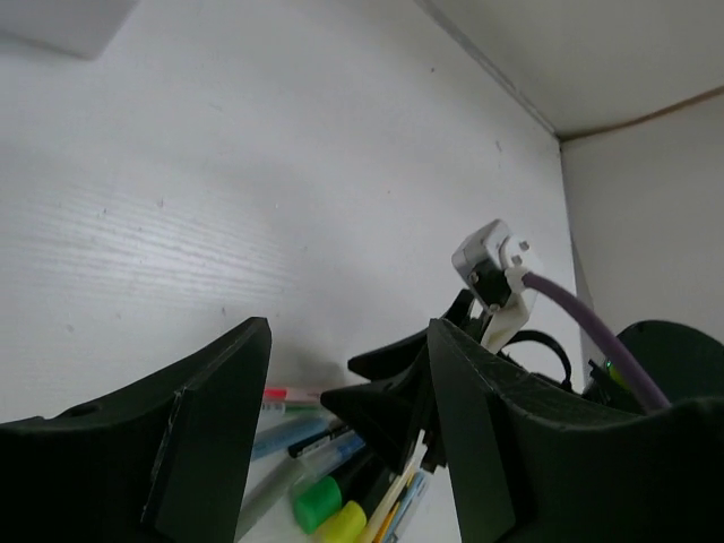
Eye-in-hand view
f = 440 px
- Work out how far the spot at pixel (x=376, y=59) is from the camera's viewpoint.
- 47.0 cm
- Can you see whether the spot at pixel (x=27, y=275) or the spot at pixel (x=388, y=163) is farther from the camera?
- the spot at pixel (x=388, y=163)
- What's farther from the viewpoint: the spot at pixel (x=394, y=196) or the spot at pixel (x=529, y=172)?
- the spot at pixel (x=529, y=172)
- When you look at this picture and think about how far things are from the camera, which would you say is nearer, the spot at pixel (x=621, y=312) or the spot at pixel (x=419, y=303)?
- the spot at pixel (x=419, y=303)
